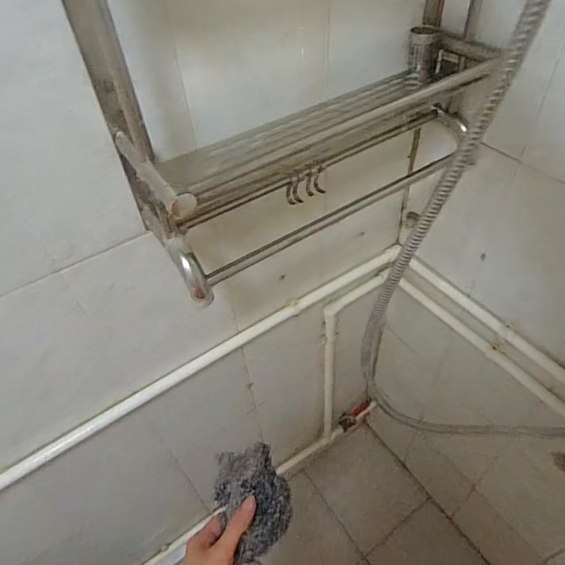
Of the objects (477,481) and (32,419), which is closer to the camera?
(32,419)

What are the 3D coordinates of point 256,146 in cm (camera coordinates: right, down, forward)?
(-3.1, -16.0, 50.3)

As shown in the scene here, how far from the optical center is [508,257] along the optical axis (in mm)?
710

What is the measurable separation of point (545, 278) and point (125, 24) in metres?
0.663

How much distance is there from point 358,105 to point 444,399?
29.61 inches

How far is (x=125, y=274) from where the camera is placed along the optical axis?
1.865ft

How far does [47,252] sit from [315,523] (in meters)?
1.254

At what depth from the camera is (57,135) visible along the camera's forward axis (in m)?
0.435

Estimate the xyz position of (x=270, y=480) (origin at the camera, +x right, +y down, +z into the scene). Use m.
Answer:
(-0.014, 0.230, 0.524)

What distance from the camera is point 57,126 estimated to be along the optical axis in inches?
16.90

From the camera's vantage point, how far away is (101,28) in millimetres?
329

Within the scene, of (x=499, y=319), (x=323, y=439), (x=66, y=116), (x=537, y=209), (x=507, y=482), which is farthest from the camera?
(x=323, y=439)

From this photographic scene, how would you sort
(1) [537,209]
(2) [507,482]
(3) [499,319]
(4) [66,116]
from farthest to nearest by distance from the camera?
1. (2) [507,482]
2. (3) [499,319]
3. (1) [537,209]
4. (4) [66,116]

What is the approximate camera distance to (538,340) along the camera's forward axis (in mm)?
716

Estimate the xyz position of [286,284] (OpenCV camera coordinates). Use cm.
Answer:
(0.8, 0.2, 79.3)

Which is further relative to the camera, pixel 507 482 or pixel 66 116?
pixel 507 482

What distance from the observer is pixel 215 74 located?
0.474 m

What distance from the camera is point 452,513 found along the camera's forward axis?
4.335ft

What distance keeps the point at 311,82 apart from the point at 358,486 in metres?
1.282

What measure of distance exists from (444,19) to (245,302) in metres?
0.528

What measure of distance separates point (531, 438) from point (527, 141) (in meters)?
0.577

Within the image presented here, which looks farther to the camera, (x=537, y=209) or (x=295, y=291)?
(x=295, y=291)

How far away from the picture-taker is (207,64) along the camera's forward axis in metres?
0.463
